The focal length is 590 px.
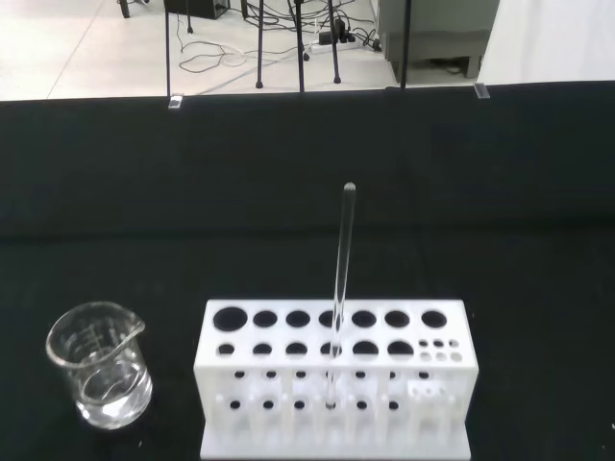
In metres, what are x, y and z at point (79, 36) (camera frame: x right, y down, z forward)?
(-1.106, -0.939, 2.838)

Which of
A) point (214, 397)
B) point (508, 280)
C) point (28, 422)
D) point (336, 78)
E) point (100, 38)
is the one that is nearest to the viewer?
point (214, 397)

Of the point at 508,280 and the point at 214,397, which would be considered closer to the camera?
the point at 214,397

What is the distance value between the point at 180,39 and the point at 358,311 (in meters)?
2.600

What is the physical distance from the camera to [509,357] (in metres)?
0.580

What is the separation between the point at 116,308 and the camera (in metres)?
0.509

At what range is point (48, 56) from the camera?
2.679 m

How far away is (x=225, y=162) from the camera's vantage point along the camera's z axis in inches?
32.60

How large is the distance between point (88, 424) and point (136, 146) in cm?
44.7

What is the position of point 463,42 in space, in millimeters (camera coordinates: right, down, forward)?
(607, -750, 2344)

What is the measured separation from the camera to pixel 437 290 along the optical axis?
2.114ft

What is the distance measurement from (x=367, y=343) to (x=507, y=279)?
0.224 m

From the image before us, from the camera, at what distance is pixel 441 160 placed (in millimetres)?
822

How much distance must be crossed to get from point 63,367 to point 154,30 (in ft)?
8.868

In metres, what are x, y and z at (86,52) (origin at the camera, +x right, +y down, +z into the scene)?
(-1.024, -0.820, 2.706)

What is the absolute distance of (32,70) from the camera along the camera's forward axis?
2579 mm

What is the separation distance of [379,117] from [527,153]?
223 millimetres

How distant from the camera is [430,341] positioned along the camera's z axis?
0.486 meters

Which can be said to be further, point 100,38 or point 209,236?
point 100,38

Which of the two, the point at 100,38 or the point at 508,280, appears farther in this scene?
the point at 100,38

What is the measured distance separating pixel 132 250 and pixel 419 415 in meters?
0.394

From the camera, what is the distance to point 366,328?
49.7 cm

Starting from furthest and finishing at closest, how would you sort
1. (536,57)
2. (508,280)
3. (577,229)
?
(536,57) → (577,229) → (508,280)
